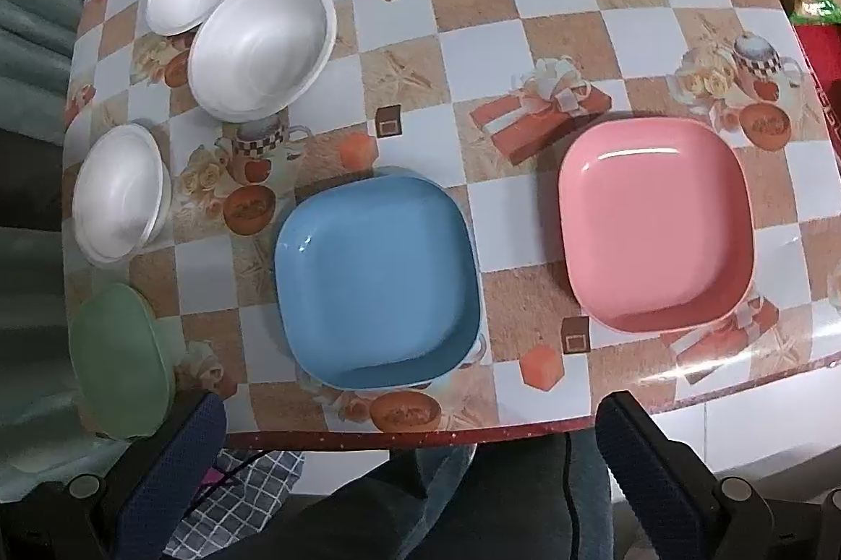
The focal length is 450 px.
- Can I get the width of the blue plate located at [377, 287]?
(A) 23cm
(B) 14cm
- B
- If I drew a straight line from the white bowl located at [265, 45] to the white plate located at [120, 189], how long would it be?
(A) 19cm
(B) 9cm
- A
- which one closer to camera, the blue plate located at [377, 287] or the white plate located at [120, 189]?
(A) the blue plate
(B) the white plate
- A
